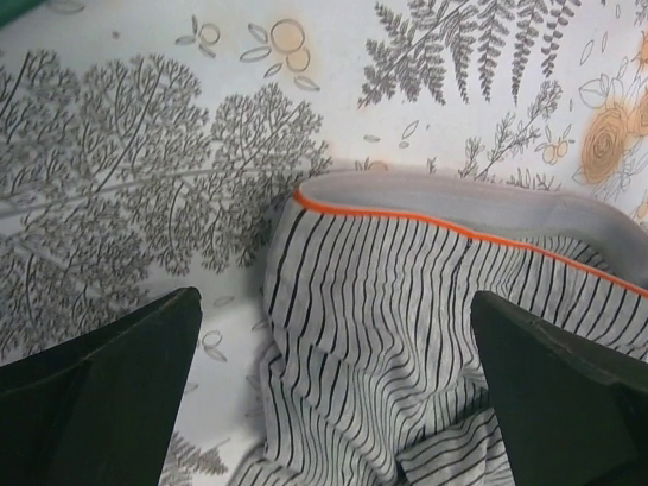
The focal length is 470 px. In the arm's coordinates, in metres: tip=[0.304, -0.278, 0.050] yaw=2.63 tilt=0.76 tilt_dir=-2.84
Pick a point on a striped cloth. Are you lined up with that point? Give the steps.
Striped cloth: at (385, 435)
Spot straight below the gripper: (303, 277)
Gap right in the picture: about 0.043 m
Gap up in the picture: about -0.095 m
Picture right, in the arm's axes = (cos(yaw), sin(yaw)) = (cos(2.63), sin(2.63)) = (-0.872, 0.490)
Picture up, in the arm's axes = (-sin(yaw), cos(yaw)) = (-0.490, -0.872)
Move = gap right * picture right + gap up * picture up = 0.043 * (-0.872, 0.490) + (-0.095) * (-0.490, -0.872) = (0.009, 0.104) m
Goal = tip + move = (0.304, -0.278) + (0.009, 0.104) = (0.313, -0.174) m
Distance to move = sqrt(0.009^2 + 0.104^2) = 0.104 m
Lined up (within 0.02 m)? 0.104 >= 0.02, so no
